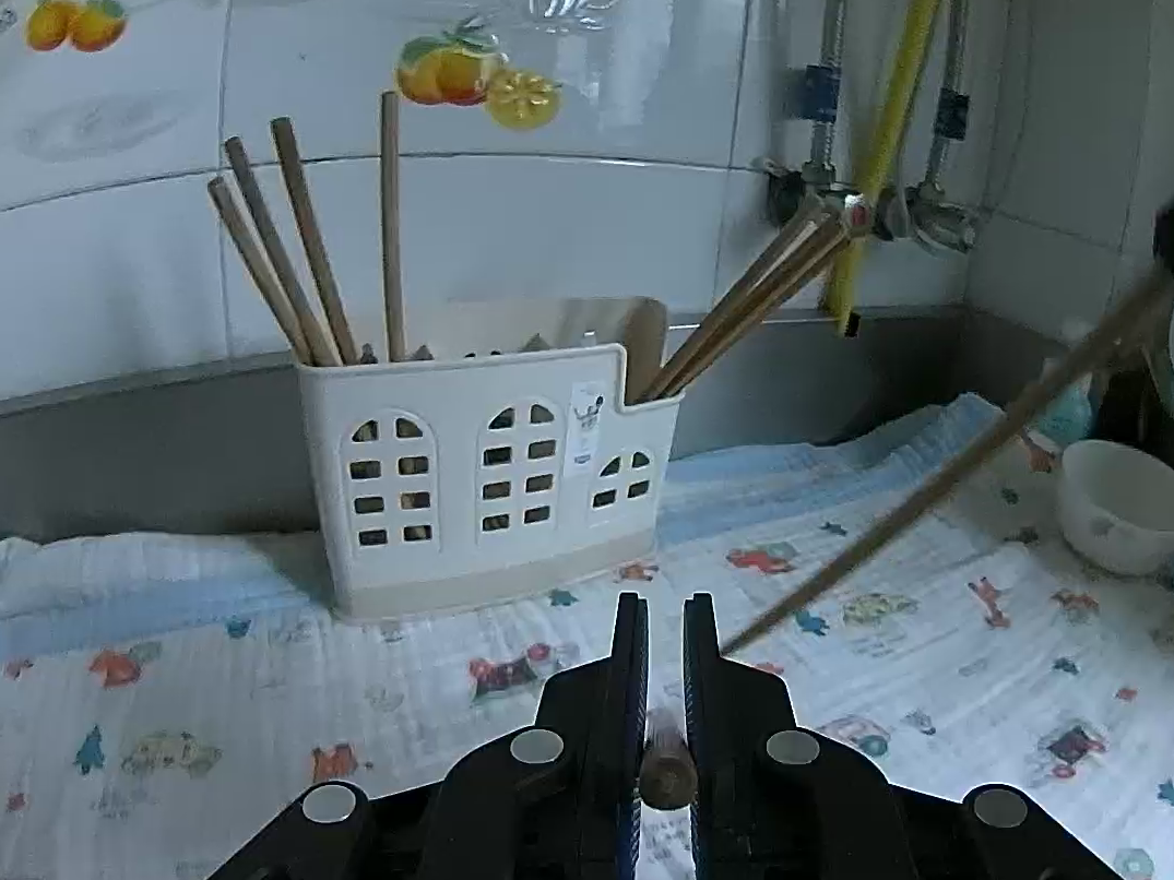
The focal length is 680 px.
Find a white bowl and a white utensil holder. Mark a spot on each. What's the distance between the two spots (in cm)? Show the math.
White bowl: at (1107, 528), depth ≈ 39.4 cm
White utensil holder: at (495, 470), depth ≈ 30.7 cm
Gap in the image plane ≈ 38.9 cm
Depth gap = 39.4 - 30.7 = 8.7 cm
Total distance = √(gap in the image plane² + depth gap²) = √(38.9² + 8.7²) = 39.9 cm
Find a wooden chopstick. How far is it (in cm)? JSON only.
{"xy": [282, 125], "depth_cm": 18.5}
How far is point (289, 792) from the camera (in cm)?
21.4
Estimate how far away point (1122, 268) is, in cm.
49.9
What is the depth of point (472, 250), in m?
0.38
